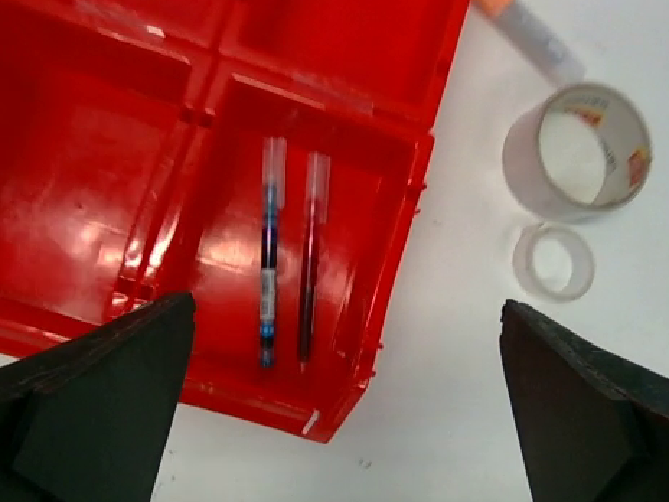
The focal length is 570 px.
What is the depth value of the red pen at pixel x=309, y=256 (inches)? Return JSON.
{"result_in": 14.0}
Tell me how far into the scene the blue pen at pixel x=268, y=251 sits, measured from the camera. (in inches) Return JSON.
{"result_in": 13.8}
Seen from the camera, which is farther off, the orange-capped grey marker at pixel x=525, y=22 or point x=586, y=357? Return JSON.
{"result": "orange-capped grey marker at pixel x=525, y=22"}
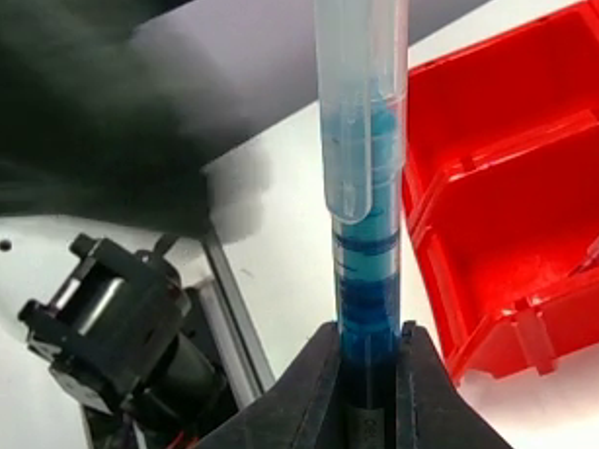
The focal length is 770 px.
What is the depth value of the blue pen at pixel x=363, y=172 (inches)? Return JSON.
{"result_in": 4.1}
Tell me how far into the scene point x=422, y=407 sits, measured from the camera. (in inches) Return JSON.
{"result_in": 3.8}
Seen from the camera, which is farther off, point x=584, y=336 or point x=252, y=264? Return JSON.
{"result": "point x=252, y=264"}
